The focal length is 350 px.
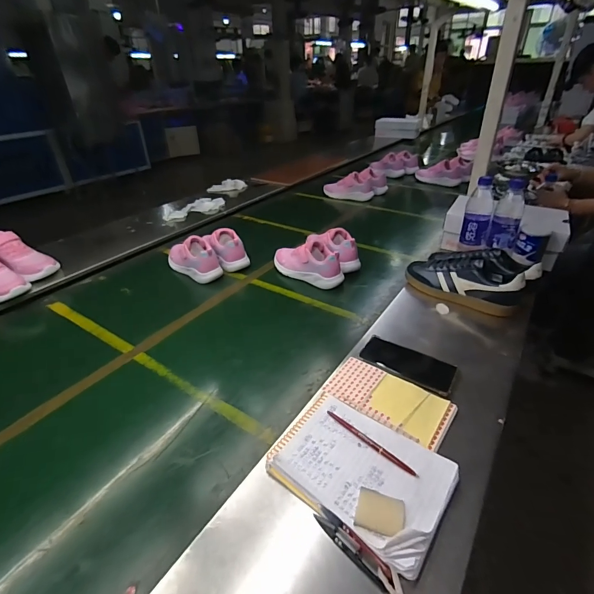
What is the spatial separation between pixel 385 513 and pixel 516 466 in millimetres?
973

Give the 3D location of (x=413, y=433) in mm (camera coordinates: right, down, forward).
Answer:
(169, 198, 504)

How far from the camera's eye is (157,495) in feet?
1.58

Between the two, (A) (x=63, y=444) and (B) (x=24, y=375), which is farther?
(B) (x=24, y=375)

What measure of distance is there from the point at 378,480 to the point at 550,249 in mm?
734

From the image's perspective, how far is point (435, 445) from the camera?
0.49 m

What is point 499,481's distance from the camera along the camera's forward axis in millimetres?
1078

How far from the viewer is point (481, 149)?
1000mm

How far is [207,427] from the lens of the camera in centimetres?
56.1

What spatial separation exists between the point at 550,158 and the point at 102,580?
202.4cm

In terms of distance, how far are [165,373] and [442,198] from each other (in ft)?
4.90

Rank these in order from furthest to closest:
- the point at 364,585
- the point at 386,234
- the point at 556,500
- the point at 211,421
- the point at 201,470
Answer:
the point at 386,234
the point at 556,500
the point at 211,421
the point at 201,470
the point at 364,585

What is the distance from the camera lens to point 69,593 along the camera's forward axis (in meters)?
0.39

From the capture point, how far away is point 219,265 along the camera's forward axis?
3.135 ft

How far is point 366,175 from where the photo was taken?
1.45 meters

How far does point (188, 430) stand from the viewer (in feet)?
1.82

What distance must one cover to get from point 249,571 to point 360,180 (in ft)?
4.35

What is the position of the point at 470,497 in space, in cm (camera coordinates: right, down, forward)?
(21.7, 25.0, 43.4)

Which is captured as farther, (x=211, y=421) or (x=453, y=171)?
(x=453, y=171)

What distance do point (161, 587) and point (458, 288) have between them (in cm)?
83.9

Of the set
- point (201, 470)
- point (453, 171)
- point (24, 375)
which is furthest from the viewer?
point (453, 171)

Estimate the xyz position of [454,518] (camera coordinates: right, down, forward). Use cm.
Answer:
(18.7, 26.4, 41.3)

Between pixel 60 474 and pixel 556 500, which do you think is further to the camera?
pixel 556 500
